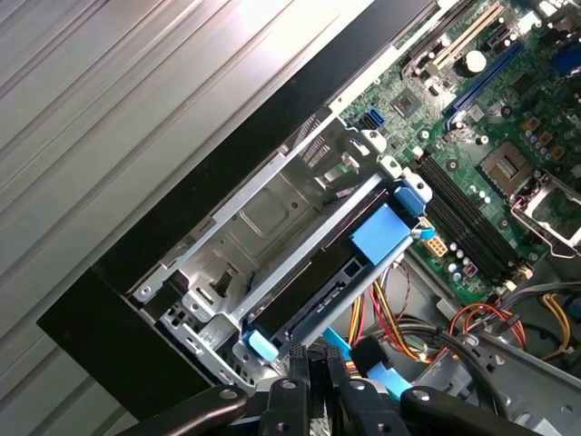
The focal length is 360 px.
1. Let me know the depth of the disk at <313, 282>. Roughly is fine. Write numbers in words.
nineteen centimetres
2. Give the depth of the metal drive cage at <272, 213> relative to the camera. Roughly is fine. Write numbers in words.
thirty-three centimetres
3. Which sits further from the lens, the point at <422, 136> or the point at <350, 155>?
the point at <422, 136>
